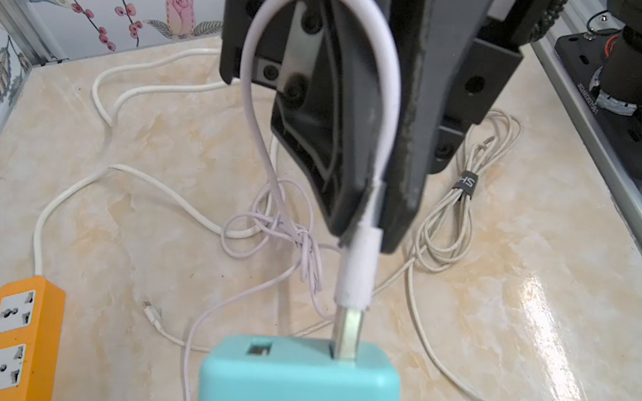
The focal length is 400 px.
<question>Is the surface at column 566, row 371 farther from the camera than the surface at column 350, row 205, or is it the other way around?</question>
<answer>surface at column 566, row 371</answer>
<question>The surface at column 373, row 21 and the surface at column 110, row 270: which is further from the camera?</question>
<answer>surface at column 110, row 270</answer>
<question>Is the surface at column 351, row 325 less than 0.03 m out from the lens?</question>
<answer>no</answer>
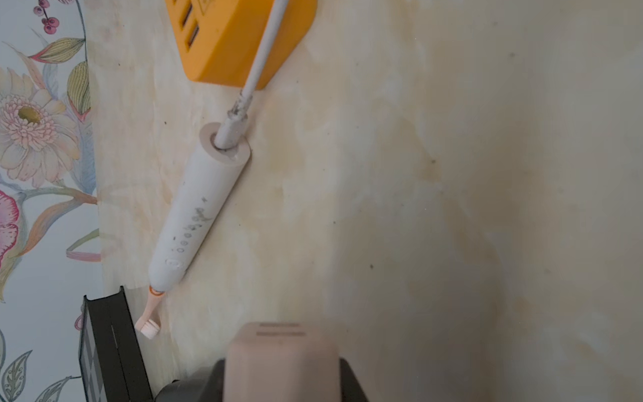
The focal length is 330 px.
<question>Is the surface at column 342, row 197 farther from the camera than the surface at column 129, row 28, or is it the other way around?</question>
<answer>surface at column 129, row 28</answer>
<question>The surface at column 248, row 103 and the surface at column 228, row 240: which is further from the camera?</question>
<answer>surface at column 228, row 240</answer>
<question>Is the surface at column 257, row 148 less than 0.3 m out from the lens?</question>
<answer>yes</answer>
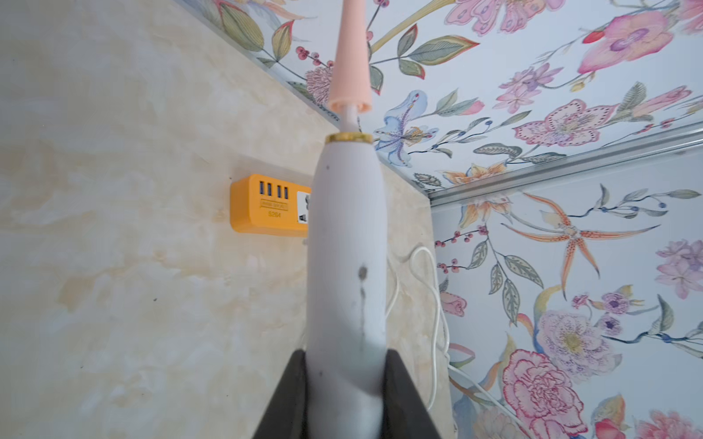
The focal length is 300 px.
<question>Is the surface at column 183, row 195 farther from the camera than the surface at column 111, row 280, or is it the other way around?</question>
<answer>surface at column 183, row 195</answer>
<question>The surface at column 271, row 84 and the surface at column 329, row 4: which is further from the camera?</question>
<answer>surface at column 271, row 84</answer>
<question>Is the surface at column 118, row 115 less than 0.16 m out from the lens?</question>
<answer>no</answer>
